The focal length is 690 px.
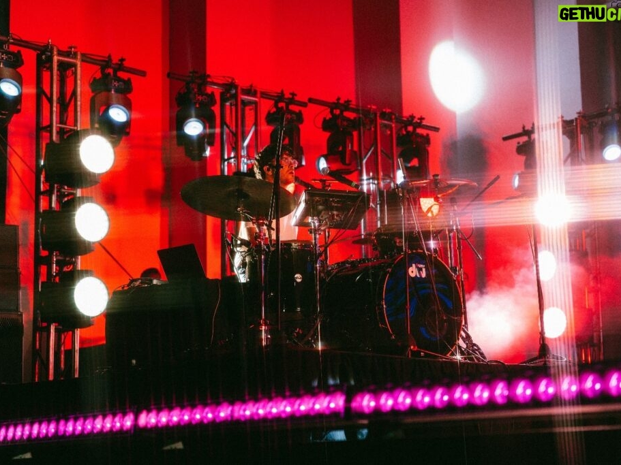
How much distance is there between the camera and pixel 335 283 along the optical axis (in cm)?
529

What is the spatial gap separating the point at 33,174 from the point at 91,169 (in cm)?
135

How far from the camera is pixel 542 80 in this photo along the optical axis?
27.3ft

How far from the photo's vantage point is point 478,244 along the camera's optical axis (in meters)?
8.44

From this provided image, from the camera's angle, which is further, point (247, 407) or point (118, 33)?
point (118, 33)

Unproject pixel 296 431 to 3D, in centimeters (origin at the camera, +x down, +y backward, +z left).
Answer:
(81, -279, 6)

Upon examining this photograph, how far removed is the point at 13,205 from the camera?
23.1ft

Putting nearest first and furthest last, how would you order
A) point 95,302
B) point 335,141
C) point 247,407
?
point 247,407 → point 95,302 → point 335,141

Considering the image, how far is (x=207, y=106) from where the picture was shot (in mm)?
7450

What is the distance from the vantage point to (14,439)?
3.80 metres

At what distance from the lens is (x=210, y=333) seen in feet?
15.4

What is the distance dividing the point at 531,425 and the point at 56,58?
19.3 ft

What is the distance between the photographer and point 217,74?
27.0ft

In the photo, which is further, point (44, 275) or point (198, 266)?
point (44, 275)

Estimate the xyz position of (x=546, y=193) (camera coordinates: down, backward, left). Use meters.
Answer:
(-0.41, -7.17, -2.46)

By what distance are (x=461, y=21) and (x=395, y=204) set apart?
14.8ft

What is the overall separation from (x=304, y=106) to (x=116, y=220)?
2554 millimetres

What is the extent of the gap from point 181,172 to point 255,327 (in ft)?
13.7

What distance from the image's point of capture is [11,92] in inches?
247

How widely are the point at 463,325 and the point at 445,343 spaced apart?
38cm

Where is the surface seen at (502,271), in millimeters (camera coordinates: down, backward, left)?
(467, -8263, -2313)

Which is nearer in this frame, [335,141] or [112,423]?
[112,423]

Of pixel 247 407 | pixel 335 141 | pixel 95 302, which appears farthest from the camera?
pixel 335 141
